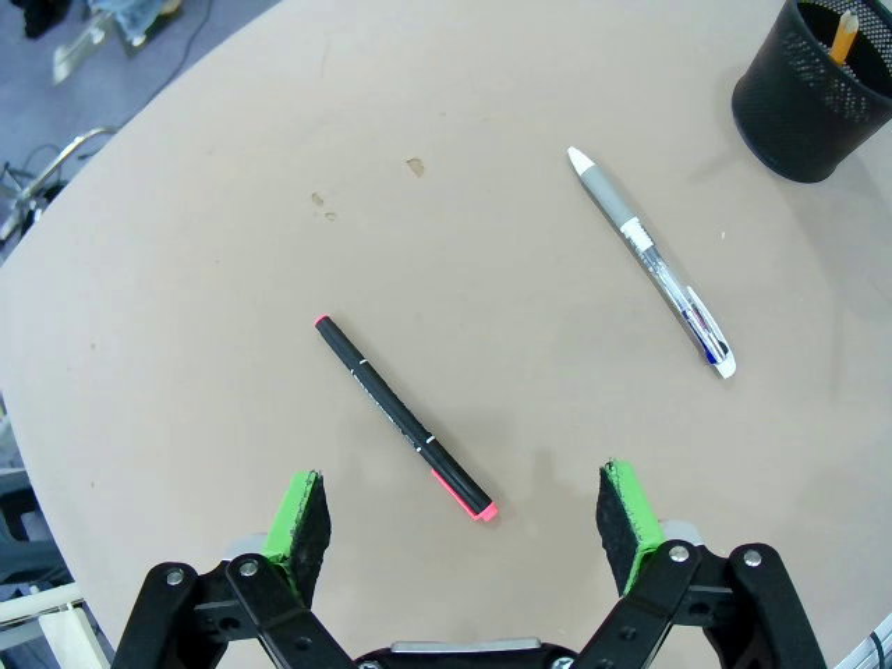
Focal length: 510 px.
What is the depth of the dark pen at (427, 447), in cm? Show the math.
True span ≈ 13.3 cm
Endpoints: (315, 321), (491, 519)
Span in pixels = √((491 - 315)² + (519 - 321)²) = 265 px
Depth = focal length × true span / span in pixels = 510 × 13.3 / 265 = 25.6 cm
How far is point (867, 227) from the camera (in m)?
0.22
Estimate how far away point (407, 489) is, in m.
0.25
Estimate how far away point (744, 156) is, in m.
0.24
